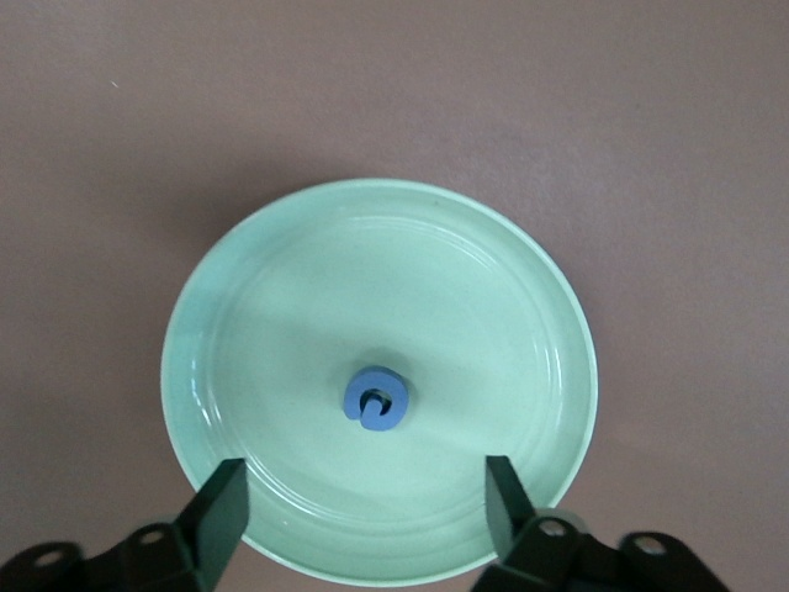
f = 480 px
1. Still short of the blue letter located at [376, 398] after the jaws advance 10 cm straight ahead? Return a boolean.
False
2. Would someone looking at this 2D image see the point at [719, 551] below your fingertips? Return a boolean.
True.
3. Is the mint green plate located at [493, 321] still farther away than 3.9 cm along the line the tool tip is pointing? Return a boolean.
True
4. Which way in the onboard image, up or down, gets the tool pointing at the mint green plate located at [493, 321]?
Up.
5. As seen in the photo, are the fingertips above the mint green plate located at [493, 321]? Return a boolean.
False.
